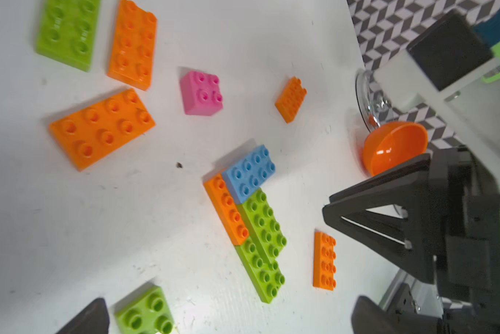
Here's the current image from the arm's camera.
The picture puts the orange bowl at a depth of 448 mm.
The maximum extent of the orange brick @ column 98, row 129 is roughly 63 mm.
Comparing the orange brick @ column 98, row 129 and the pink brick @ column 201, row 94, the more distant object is the pink brick.
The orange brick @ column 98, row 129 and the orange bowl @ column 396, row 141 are 491 mm apart.
